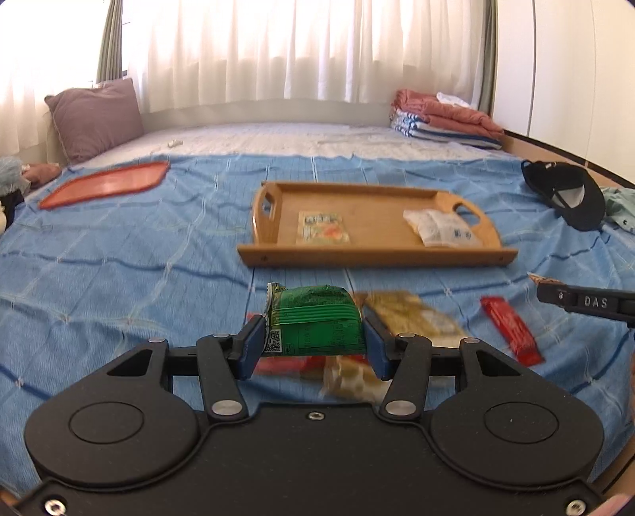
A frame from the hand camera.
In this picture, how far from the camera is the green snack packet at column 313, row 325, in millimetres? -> Estimated at 140 millimetres.
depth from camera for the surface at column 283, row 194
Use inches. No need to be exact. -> Approximately 21 inches.
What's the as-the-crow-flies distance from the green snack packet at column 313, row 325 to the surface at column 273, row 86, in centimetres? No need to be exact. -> About 165 centimetres.
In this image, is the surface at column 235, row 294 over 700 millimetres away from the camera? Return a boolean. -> false
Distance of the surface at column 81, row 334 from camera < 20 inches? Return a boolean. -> true
